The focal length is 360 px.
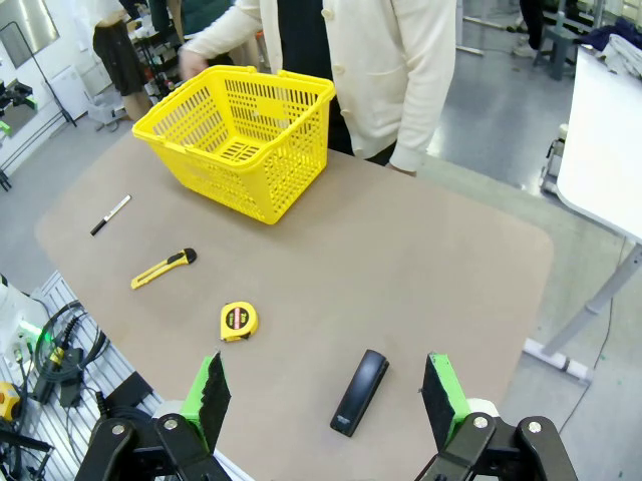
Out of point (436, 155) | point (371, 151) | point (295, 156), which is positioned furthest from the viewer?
point (436, 155)

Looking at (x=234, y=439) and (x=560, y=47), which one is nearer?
(x=234, y=439)

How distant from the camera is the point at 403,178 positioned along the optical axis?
0.693 m

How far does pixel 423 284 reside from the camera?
55.8 centimetres

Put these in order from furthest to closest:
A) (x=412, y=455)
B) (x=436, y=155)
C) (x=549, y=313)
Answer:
(x=436, y=155)
(x=549, y=313)
(x=412, y=455)

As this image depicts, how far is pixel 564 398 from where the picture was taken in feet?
3.757

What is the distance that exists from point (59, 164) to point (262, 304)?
338.9 cm

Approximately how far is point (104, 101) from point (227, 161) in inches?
146.74

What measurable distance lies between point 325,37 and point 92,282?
0.705m

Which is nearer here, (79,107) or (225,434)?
(225,434)

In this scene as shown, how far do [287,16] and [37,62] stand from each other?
3814mm

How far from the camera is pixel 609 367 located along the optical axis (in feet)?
3.794

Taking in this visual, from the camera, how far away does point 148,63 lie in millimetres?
2555

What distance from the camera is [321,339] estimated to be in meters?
0.532

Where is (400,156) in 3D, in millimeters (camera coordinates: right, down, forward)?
(160, -187, 709)

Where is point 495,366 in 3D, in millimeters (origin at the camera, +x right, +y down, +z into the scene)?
(249, 169, 463)

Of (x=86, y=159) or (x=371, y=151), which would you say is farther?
(x=86, y=159)

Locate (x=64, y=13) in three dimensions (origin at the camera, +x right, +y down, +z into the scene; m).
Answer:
(-2.734, -2.506, 2.529)

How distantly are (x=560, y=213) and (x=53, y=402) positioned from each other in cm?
227.8

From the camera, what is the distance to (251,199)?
1.956ft

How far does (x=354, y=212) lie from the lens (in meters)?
0.662

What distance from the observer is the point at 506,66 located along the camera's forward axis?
8.588 ft

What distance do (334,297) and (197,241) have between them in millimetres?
303
